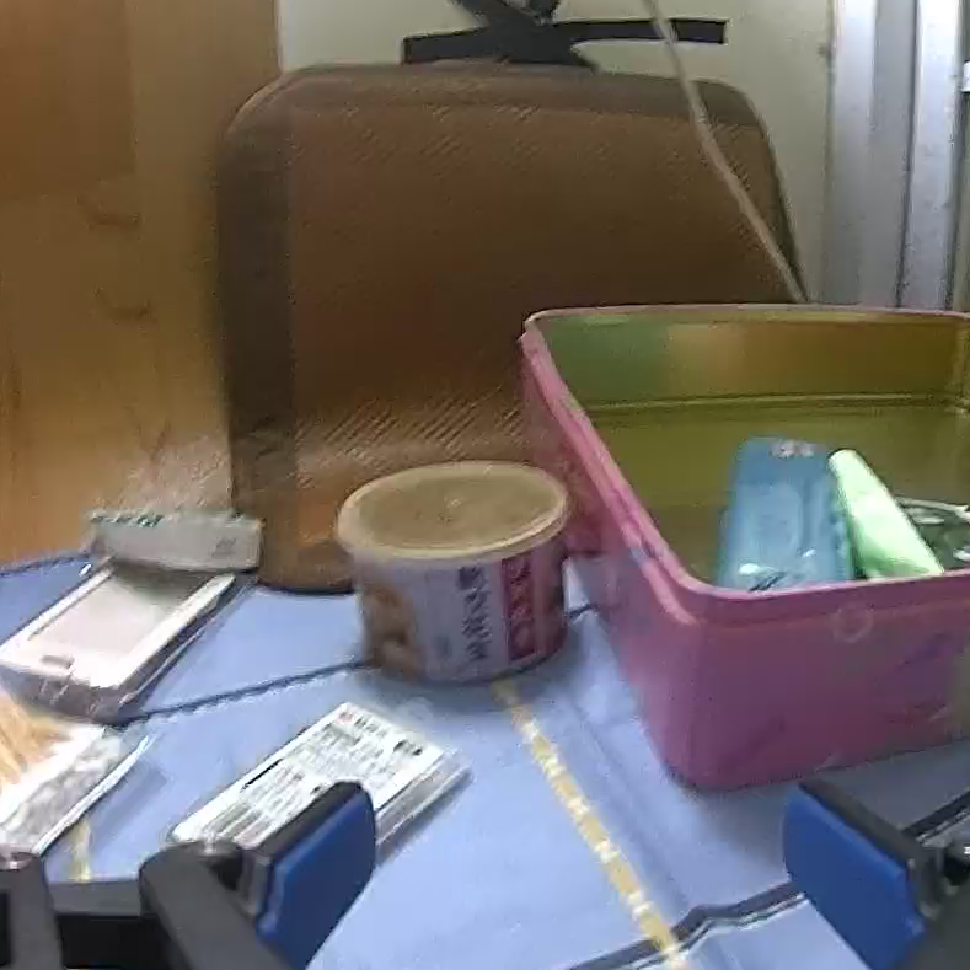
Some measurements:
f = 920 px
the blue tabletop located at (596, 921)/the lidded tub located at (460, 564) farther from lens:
lidded tub
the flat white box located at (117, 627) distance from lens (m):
0.335
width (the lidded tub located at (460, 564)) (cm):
7.8
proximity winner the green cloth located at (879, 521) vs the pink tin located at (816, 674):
pink tin
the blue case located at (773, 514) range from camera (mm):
362
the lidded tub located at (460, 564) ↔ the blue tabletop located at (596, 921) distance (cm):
12.9
